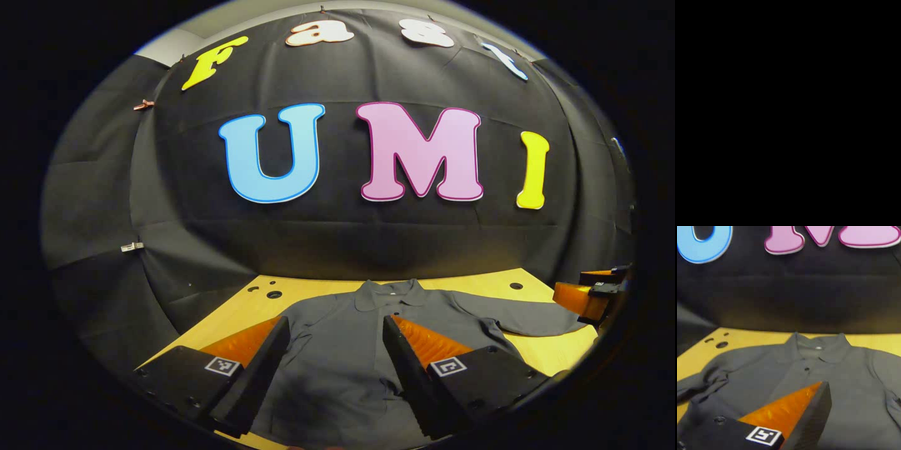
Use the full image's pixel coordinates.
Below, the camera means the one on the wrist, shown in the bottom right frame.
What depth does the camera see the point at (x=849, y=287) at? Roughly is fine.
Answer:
I'd estimate 51cm.
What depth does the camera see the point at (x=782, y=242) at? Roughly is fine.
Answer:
I'd estimate 48cm.
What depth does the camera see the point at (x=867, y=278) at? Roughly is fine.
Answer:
I'd estimate 47cm.
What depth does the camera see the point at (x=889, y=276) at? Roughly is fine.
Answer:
I'd estimate 45cm.
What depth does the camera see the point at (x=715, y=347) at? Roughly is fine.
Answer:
I'd estimate 77cm.
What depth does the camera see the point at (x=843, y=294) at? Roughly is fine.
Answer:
I'd estimate 54cm.
